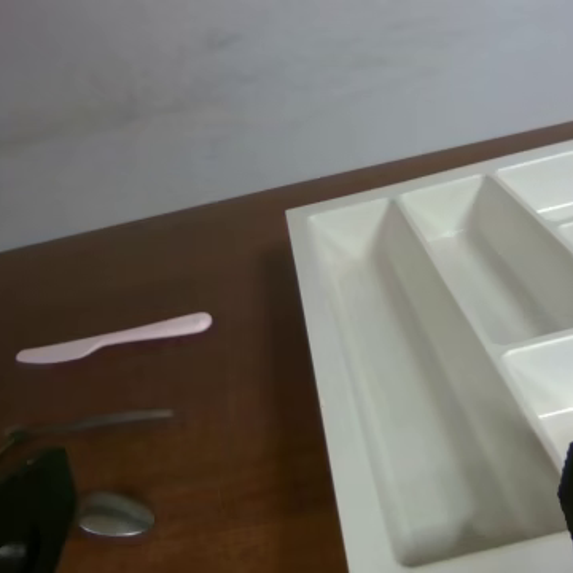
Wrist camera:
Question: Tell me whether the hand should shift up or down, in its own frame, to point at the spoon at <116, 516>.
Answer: down

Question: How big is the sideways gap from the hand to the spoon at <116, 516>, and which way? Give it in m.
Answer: left: 0.111m

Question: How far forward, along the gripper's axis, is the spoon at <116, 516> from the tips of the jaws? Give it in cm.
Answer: approx. 12.5cm

